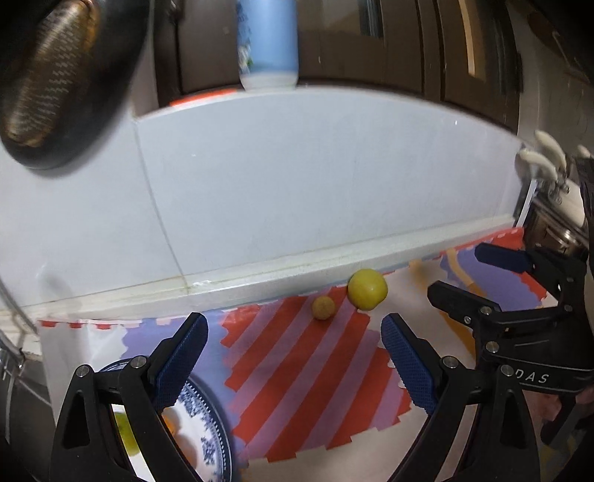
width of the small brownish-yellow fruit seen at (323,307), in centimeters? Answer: about 3.0 centimeters
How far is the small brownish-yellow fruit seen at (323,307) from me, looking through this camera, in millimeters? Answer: about 260 millimeters
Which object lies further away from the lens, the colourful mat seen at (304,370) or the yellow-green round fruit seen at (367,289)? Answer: the yellow-green round fruit
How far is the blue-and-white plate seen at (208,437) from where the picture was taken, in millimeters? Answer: about 145 millimeters
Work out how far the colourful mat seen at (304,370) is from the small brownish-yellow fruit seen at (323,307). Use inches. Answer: about 3.0 inches
